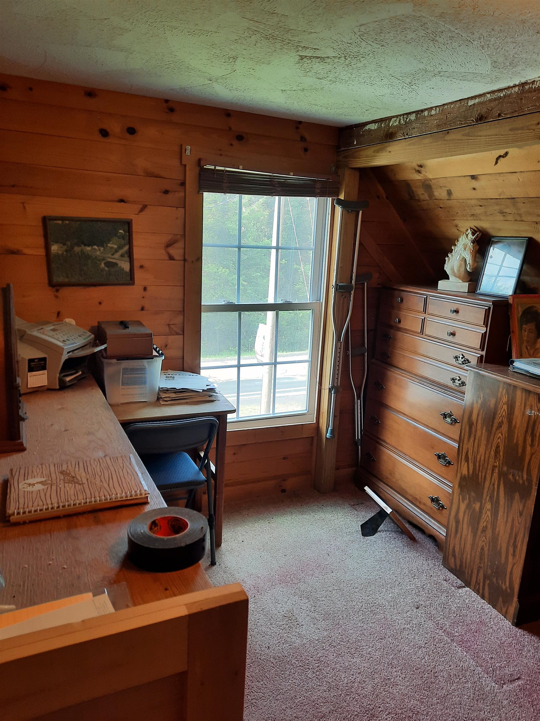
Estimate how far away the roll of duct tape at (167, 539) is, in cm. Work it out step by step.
Edges: (127, 533), (207, 533)
True span ≈ 15.6 cm
Span in the image = 207 - 127 = 80 px
Focal length ≈ 520 px
Distance = focal length * true span / span in the image = 520 * 15.6 / 80 = 101.4 cm
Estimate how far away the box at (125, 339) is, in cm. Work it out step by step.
Edges: (98, 339), (153, 339)
True span ≈ 28.0 cm
Span in the image = 153 - 98 = 55 px
Distance = focal length * true span / span in the image = 520 * 28.0 / 55 = 264.7 cm
